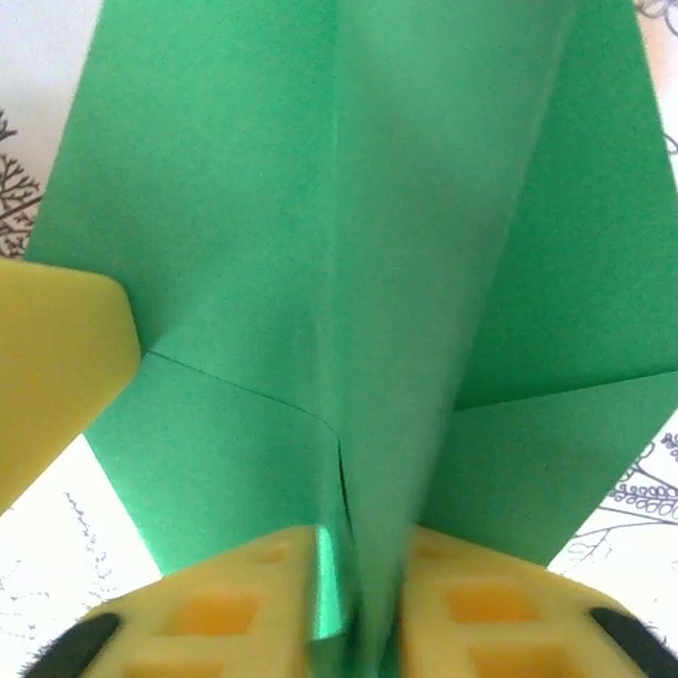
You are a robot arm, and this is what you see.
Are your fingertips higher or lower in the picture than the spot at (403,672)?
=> higher
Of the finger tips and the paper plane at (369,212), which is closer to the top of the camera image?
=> the paper plane at (369,212)
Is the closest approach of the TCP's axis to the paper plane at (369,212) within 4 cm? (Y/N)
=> N
